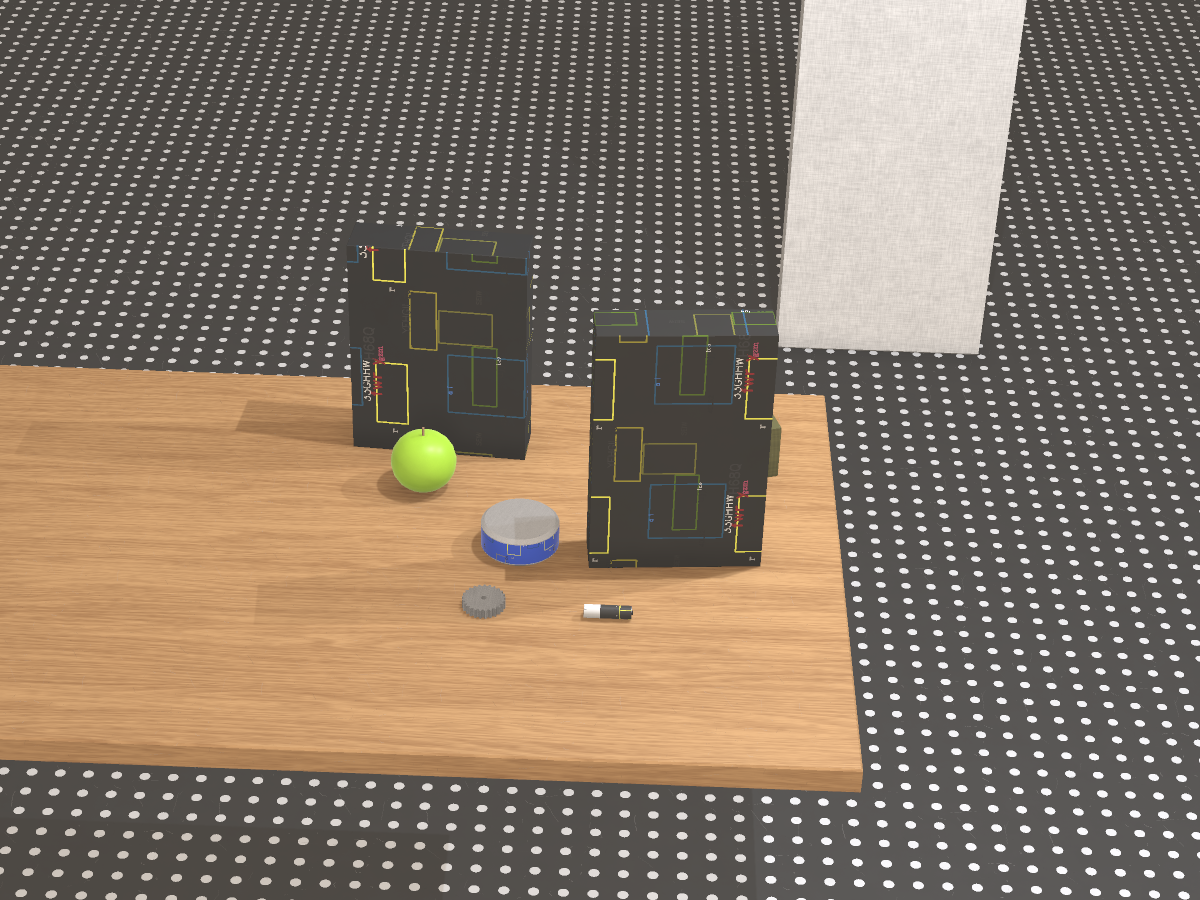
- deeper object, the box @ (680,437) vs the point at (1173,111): The point at (1173,111).
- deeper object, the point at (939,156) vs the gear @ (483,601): The point at (939,156).
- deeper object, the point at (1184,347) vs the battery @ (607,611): The point at (1184,347).
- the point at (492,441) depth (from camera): 2.69 m.
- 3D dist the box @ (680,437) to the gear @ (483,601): 0.27 m.
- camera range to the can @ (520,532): 2.52 m.
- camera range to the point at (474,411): 2.67 m.
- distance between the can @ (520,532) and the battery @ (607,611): 0.14 m.
